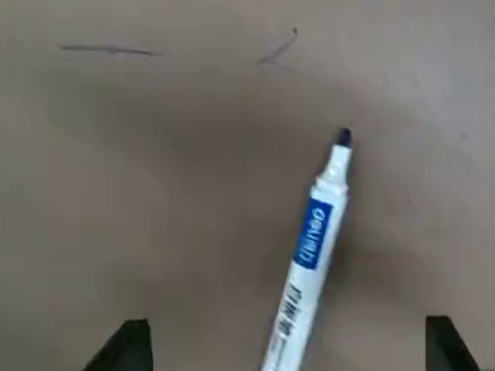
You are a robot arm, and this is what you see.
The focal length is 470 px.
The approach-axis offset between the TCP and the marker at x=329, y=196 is 1.4 inches.
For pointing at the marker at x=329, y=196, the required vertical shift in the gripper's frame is up.
